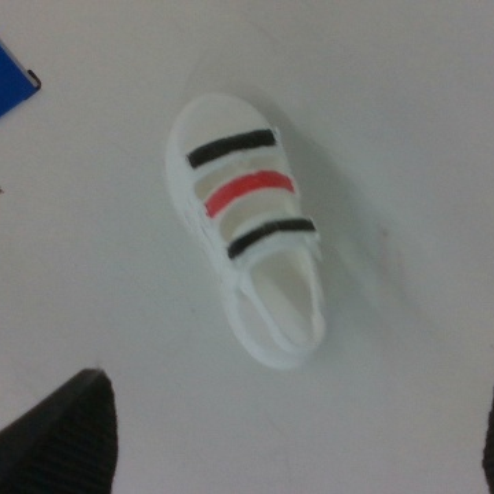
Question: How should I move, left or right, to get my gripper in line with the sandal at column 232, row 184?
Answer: Left.

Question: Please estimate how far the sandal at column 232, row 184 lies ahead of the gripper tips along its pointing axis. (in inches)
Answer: About 6in.

